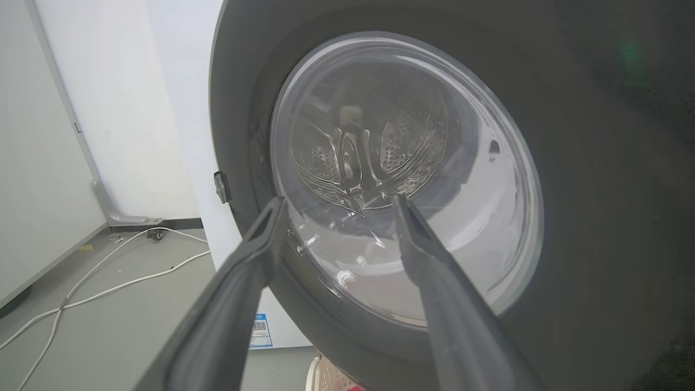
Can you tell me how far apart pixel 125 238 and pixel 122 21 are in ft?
2.71

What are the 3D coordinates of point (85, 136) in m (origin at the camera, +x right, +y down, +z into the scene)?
(-0.966, -0.192, 0.957)

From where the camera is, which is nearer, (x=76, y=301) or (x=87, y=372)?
(x=87, y=372)

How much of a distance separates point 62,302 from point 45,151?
1.613ft

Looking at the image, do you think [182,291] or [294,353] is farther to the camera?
[182,291]

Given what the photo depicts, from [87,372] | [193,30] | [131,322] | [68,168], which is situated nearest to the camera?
[193,30]

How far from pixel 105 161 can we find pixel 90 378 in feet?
2.52

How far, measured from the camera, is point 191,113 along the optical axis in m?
0.39

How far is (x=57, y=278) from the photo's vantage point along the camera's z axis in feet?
2.90

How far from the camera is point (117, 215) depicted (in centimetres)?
107.8

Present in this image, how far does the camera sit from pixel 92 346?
0.65m

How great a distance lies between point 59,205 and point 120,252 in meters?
0.26

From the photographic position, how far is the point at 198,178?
16.78 inches

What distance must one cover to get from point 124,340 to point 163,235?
0.52 m

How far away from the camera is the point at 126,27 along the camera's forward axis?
2.657 ft

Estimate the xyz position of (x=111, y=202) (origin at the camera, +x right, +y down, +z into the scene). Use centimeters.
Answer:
(-96.3, 5.9, 107.4)

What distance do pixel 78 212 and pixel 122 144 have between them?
0.30 m

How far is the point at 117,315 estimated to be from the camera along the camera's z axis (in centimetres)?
74.3

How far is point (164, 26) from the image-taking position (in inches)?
13.37

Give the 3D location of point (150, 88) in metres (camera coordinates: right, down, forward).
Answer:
(-0.666, -0.342, 0.894)

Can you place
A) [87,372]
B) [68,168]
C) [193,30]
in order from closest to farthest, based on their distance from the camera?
1. [193,30]
2. [87,372]
3. [68,168]

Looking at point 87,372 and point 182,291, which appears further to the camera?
point 182,291

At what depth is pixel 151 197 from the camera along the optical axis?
107.6cm
